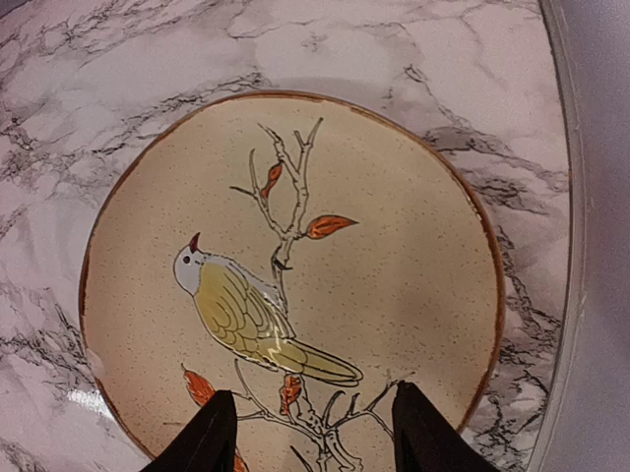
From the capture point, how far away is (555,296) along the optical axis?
0.14 meters

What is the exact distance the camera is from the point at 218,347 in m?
0.16

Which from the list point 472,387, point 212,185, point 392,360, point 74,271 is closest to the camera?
point 472,387

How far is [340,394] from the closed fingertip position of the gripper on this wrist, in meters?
0.05

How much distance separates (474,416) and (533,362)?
0.04 m

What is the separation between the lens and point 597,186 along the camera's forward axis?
5.53 inches

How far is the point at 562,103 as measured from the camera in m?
0.15

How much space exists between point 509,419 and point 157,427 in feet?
0.58

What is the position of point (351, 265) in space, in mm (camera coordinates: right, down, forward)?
(20, 14, 148)

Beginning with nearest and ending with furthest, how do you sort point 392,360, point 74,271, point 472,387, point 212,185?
point 472,387 → point 392,360 → point 212,185 → point 74,271

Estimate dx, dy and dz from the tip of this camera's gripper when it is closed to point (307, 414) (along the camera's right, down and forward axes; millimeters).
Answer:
(-2, 32, 48)

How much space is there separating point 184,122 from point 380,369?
148 mm

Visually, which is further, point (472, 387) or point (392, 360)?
point (392, 360)

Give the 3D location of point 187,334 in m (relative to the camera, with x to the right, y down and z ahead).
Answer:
(-0.061, 0.051, 0.160)

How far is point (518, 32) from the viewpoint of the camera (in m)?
0.16

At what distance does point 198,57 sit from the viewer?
19.0 centimetres

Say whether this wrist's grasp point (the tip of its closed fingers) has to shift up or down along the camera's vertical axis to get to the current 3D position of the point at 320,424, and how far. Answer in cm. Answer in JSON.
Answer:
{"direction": "down", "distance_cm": 3.6}

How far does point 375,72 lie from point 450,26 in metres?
0.06

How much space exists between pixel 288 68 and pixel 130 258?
0.445 ft

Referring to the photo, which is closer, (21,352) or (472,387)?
(472,387)

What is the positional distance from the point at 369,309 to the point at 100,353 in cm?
14.0

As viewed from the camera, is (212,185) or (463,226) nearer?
(463,226)

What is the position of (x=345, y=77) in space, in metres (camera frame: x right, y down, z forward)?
(0.021, -0.085, 0.171)

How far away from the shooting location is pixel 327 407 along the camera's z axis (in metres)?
0.14

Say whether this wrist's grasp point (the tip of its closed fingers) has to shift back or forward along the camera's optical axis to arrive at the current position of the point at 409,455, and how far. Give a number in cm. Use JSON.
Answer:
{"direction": "back", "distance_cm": 1.7}

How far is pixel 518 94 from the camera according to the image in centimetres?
15.3

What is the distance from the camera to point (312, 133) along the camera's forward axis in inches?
5.94
